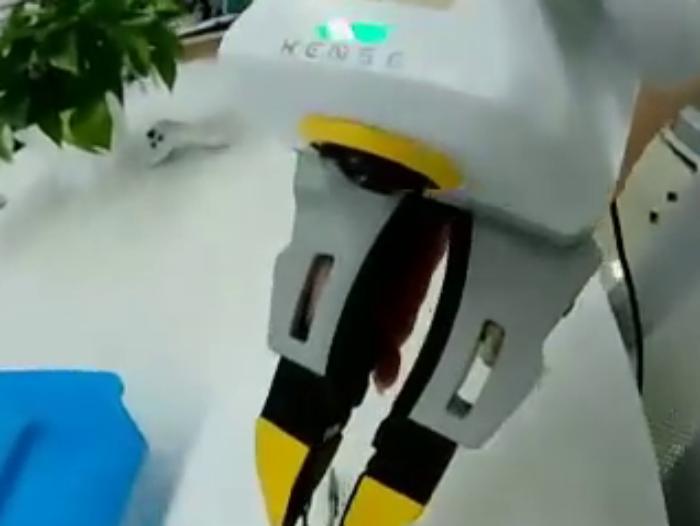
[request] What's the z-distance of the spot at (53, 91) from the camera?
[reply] ~0.461 meters
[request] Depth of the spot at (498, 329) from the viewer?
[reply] ~0.113 meters
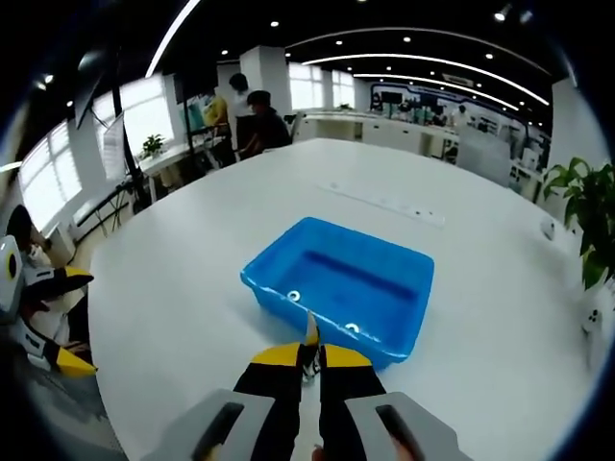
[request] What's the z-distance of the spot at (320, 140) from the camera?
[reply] ~0.933 meters
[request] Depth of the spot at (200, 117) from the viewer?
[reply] ~1.223 meters
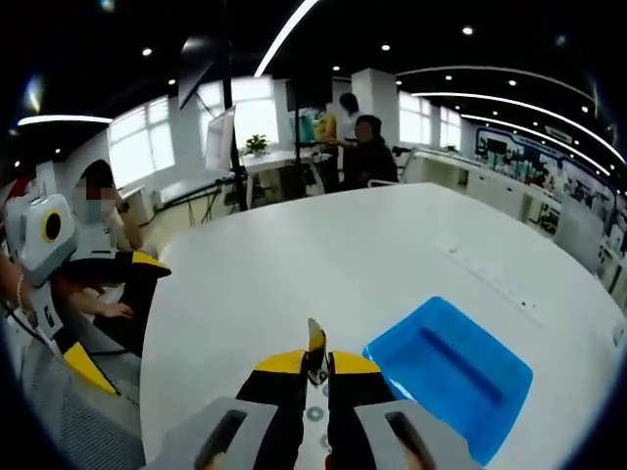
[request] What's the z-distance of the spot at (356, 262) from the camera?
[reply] ~0.362 meters
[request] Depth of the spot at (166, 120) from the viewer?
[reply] ~2.667 meters
